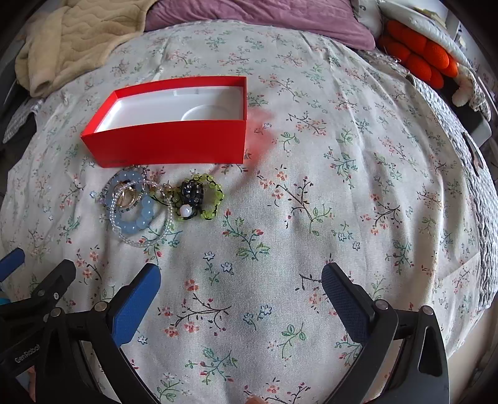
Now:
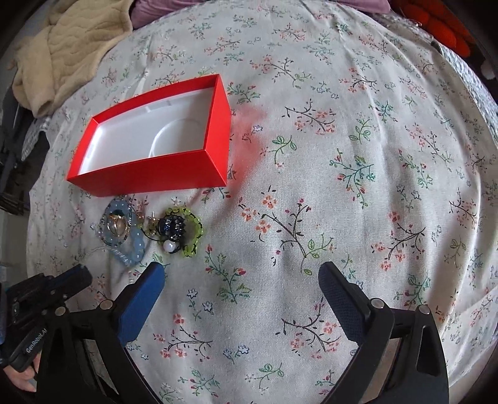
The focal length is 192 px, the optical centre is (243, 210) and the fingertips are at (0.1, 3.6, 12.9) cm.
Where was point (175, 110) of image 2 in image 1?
[202, 98]
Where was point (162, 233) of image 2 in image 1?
[183, 195]
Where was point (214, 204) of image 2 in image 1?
[233, 175]
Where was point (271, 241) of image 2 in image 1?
[284, 206]
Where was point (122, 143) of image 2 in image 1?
[146, 116]
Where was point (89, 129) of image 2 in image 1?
[108, 101]
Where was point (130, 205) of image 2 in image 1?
[143, 174]
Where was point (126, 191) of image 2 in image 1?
[140, 162]
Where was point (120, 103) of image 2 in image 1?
[145, 83]
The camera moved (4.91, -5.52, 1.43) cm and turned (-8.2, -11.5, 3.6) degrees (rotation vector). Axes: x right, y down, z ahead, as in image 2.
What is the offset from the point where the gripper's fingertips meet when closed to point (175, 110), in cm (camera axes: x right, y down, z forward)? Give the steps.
Match in image 1: (202, 98)
Lens distortion: noticeable, but triangulation still works here
With the camera's turn undone = (202, 98) rotated by (8.2, 11.5, -3.6) degrees = (231, 63)
Parallax in x = 231 - 175 = 56 px
Pixels from centre = 231 - 243 = -12 px
Depth = (focal length · move right - pixels from centre · move ahead) / parallax = (192 · 4.91 - (-12) · 1.43) / 56 = (942.72 - (-17.16)) / 56 = 959.88 / 56 = 17.1 cm
Right of the camera ≈ -7.1 cm
Down from the camera ≈ -10.4 cm
From the fingertips = (right, down, depth) - fingertips = (-7.1, -10.4, 17.1) - (0.1, 3.6, 12.9) = (-7.2, -14.0, 4.2) cm
Is that point where the fingertips would close? no
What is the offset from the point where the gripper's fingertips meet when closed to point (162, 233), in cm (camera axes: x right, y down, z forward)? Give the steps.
Match in image 1: (183, 195)
Lens distortion: small
With the camera's turn undone = (183, 195) rotated by (8.2, 11.5, -3.6) degrees = (221, 171)
Parallax in y = 171 - 233 = -62 px
Pixels from centre = 171 - 210 = -39 px
Depth = (focal length · move down - pixels from centre · move ahead) / parallax = (192 · (-5.52) - (-39) · 1.43) / (-62) = (-1059.84 - (-55.77)) / (-62) = -1004.07 / (-62) = 16.2 cm
Right of the camera ≈ -7.3 cm
Down from the camera ≈ 2.1 cm
From the fingertips = (right, down, depth) - fingertips = (-7.3, 2.1, 16.2) - (0.1, 3.6, 12.9) = (-7.4, -1.5, 3.3) cm
Is that point where the fingertips would close? no
